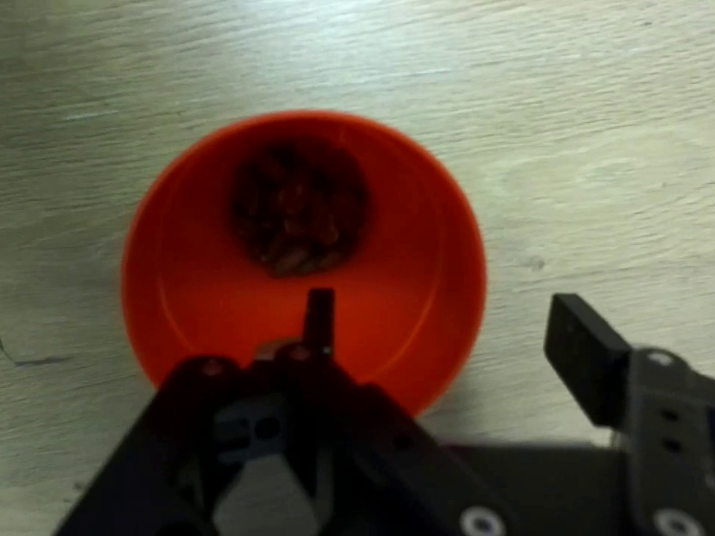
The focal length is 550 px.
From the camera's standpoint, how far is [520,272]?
10.96 inches

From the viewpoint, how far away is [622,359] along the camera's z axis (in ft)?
0.430

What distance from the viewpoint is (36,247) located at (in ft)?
0.779

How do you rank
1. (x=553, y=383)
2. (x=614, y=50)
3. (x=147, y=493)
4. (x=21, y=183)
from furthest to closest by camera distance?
(x=553, y=383)
(x=614, y=50)
(x=21, y=183)
(x=147, y=493)

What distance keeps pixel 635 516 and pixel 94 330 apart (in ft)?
0.786

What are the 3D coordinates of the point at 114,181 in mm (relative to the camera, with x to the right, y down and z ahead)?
(-107, -38, 235)

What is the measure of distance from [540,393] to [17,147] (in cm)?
27.9

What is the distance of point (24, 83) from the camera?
21.9cm

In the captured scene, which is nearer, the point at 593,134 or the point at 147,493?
the point at 147,493

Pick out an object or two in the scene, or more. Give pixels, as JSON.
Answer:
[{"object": "cup", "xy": [195, 246]}]

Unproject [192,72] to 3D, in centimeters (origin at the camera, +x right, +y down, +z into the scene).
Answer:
(-7.0, -8.3, 22.9)

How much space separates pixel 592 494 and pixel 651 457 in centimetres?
1.0

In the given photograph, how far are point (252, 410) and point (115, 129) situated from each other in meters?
0.169

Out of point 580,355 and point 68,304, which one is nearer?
point 580,355

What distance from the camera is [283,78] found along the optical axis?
0.772ft

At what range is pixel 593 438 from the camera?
12.24 inches

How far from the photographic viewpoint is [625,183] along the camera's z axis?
274 millimetres

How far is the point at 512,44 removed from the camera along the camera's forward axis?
0.247 meters
